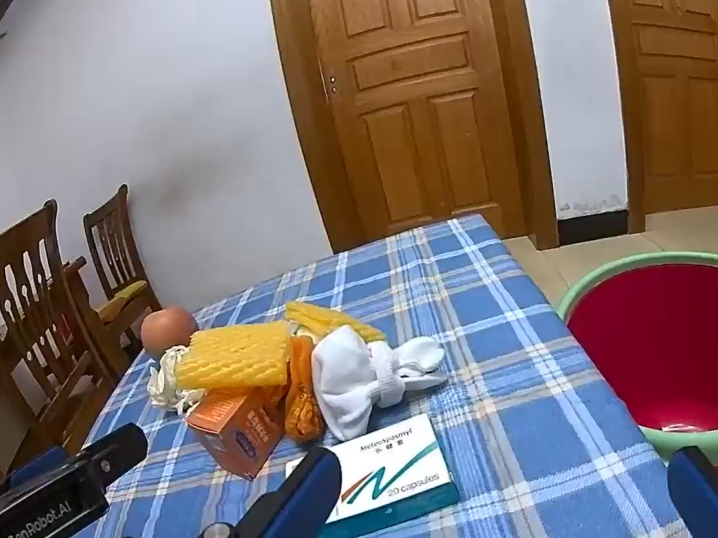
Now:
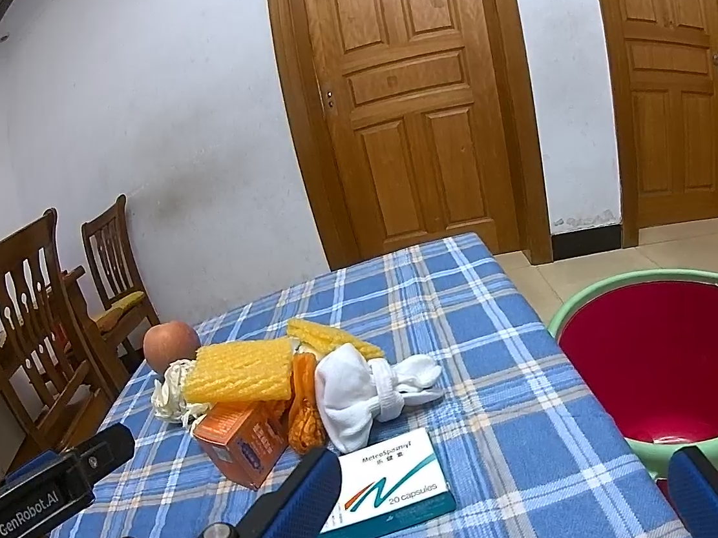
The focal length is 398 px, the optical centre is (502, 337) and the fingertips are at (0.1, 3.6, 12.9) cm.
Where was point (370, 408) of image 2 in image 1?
[369, 393]
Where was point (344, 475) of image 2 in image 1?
[342, 467]
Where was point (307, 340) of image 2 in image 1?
[305, 323]
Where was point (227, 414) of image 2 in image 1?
[221, 401]
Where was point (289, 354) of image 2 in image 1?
[286, 337]
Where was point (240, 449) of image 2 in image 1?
[234, 438]
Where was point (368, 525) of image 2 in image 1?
[365, 518]
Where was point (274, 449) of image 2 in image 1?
[270, 437]
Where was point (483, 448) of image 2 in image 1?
[488, 436]
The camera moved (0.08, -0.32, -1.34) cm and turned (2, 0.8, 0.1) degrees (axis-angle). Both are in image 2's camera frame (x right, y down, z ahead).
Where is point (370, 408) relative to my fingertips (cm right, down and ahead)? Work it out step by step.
Same point in image 1: (369, 393)
Lens distortion: small
With the camera's turn undone = (369, 393) rotated by (-2, -0.8, -0.1) degrees = (362, 408)
Shift in x = 362 − 370 = -8 px, too small to triangulate
Depth ≈ 22.9 cm
Right of the camera ≈ -8.0 cm
Down from the camera ≈ 4.3 cm
From the fingertips = (right, down, depth) − fingertips = (-8.0, 4.3, 22.9) − (0.1, 3.6, 12.9) = (-8.1, 0.7, 10.0) cm
Between the fingers? no
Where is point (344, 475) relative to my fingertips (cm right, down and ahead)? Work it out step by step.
Same point in image 1: (342, 467)
Lens distortion: too large to triangulate
Depth ≈ 19.5 cm
Right of the camera ≈ -8.6 cm
Down from the camera ≈ 7.5 cm
From the fingertips = (right, down, depth) − fingertips = (-8.6, 7.5, 19.5) − (0.1, 3.6, 12.9) = (-8.7, 3.9, 6.6) cm
Between the fingers? no
